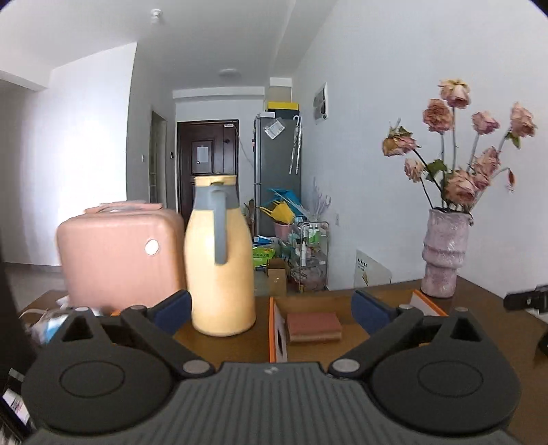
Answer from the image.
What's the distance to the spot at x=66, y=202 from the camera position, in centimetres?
approximately 221.7cm

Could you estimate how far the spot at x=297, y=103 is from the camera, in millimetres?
approximately 3034mm

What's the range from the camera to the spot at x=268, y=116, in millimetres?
approximately 2886mm

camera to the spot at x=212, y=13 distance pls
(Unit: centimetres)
approximately 172.6cm

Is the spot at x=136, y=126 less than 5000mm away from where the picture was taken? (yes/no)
yes

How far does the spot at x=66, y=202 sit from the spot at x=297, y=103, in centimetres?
approximately 309.8cm

